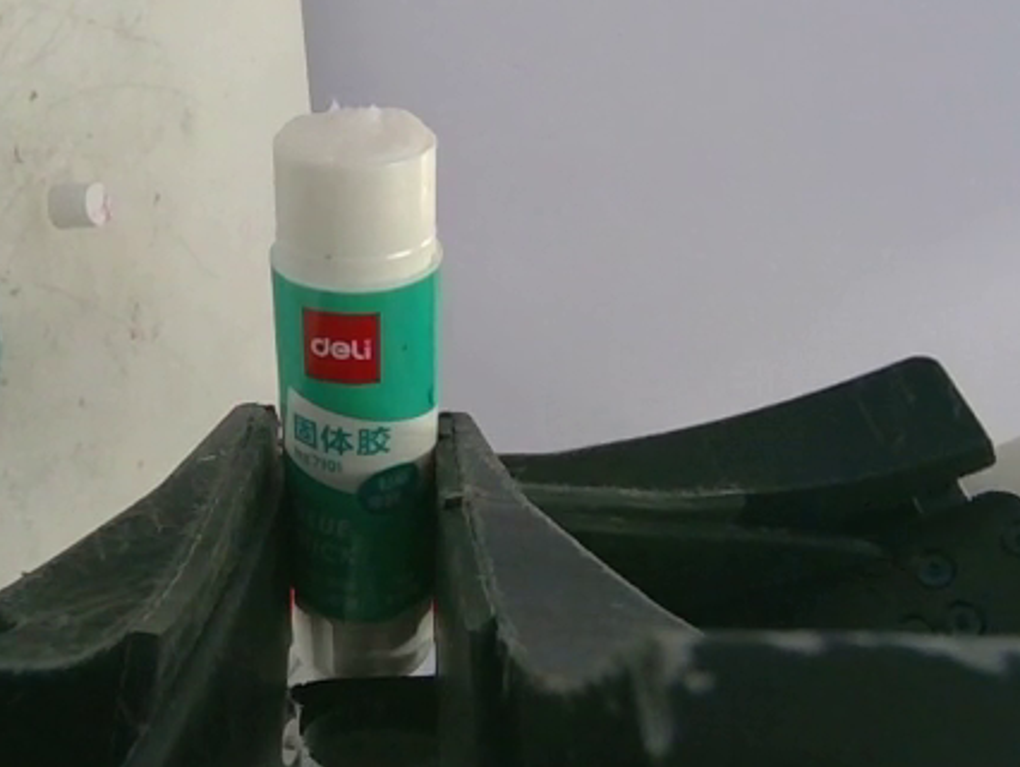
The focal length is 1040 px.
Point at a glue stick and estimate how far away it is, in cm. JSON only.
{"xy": [353, 156], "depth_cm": 10.6}
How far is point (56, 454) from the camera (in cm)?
46.7
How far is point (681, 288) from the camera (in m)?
0.762
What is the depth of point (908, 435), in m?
0.182
